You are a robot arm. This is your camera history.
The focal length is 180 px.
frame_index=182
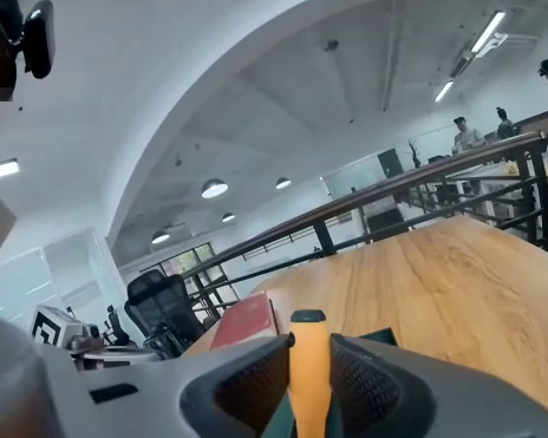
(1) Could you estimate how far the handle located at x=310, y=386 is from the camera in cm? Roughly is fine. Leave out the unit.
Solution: 8
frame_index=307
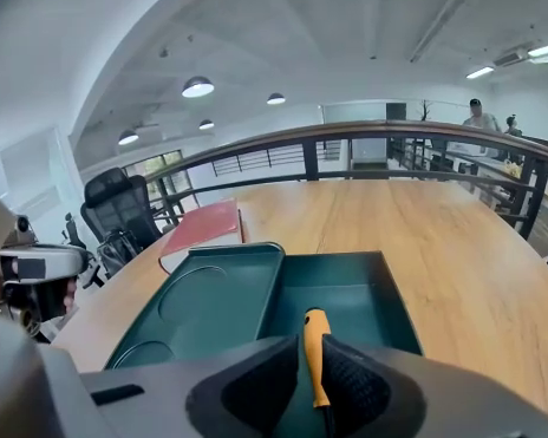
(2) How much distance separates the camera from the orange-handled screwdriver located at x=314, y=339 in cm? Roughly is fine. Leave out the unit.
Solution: 13
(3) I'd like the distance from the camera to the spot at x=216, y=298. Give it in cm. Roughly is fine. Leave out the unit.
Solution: 16
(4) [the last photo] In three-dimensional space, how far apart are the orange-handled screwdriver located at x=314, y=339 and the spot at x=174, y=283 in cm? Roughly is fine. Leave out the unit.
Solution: 17
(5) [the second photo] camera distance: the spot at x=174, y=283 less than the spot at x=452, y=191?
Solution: yes
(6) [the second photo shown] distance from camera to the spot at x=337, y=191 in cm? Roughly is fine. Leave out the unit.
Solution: 58
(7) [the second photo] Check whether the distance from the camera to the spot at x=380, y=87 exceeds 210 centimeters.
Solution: yes
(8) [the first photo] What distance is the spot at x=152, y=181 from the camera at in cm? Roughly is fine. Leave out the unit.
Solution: 359
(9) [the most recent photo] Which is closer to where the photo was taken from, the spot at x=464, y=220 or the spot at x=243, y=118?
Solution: spot at x=464, y=220
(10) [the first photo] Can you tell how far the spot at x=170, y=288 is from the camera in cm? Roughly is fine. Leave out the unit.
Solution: 123
